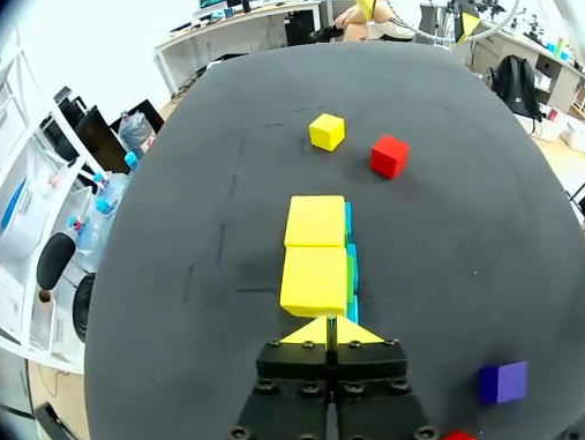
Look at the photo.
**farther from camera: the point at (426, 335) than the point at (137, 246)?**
No

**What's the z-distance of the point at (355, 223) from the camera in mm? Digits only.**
225

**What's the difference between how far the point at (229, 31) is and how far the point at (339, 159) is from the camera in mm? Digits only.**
2053

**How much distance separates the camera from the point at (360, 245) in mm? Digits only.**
212

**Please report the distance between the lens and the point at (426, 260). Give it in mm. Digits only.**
190

